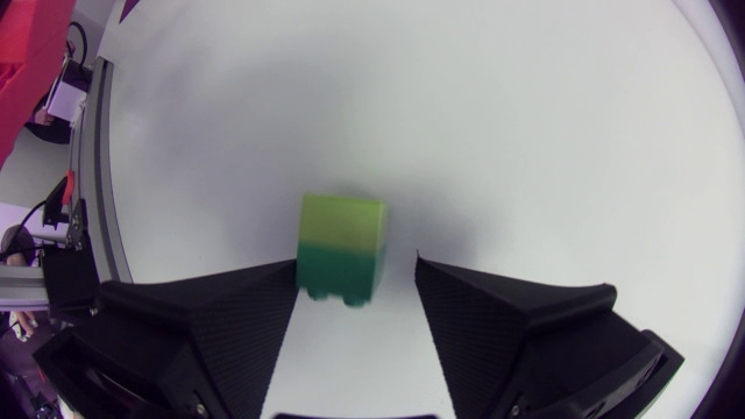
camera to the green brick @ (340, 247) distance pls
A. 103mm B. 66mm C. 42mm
A
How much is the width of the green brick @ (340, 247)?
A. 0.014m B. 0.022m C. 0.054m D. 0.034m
D
